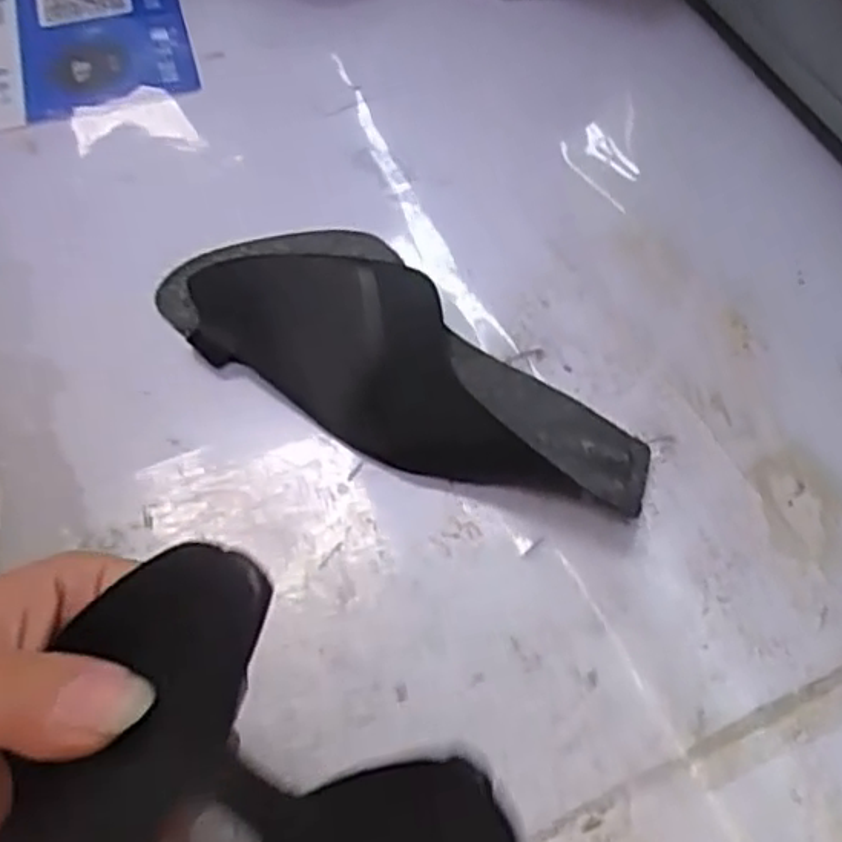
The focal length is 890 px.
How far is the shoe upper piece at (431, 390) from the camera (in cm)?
41.6
